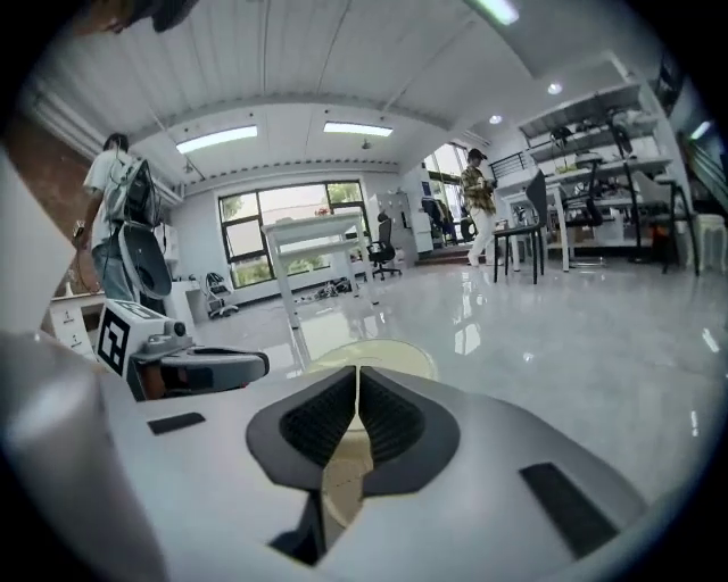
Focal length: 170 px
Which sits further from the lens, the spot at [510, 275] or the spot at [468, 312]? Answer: spot at [510, 275]
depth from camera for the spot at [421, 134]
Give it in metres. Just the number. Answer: 2.95
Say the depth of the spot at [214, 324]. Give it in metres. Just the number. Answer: 2.00
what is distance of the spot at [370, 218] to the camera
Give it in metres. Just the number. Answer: 4.37
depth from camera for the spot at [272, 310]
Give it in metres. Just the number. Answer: 2.15
